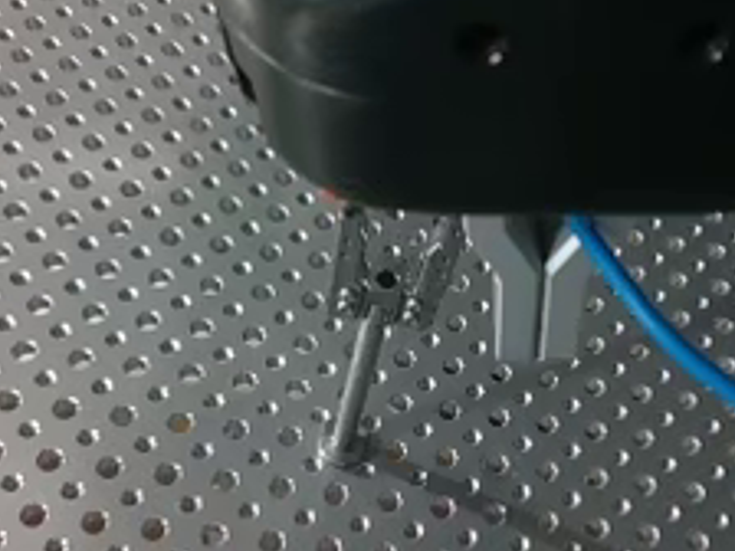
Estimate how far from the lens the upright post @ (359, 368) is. The camera sees the upright post @ (359, 368) at a depth of 0.315m.
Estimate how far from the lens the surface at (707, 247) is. The camera sees the surface at (707, 247) at a depth of 0.448m.
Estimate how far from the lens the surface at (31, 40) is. The camera sees the surface at (31, 40) at a depth of 0.461m.
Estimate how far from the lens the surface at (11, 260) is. The camera sees the surface at (11, 260) at a depth of 0.403m.
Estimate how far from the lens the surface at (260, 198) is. The camera sees the surface at (260, 198) at a depth of 0.432m.
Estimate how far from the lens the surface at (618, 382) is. The camera sees the surface at (618, 382) at a depth of 0.406m.
